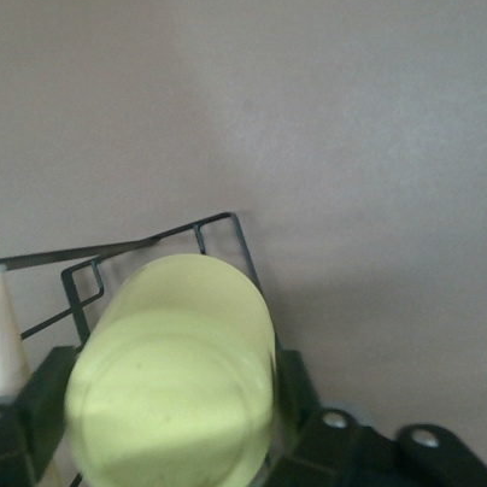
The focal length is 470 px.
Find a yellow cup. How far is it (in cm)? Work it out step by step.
Pixel: (171, 393)
Opposite edges: (74, 370), (273, 370)
Apparent size = 273 - 74 = 199 px
Physical size ≈ 5.5 cm
Depth = focal length * physical size / apparent size = 470 * 5.5 / 199 = 13.0 cm
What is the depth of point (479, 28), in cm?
28.6
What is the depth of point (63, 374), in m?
0.141
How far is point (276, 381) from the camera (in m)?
0.140
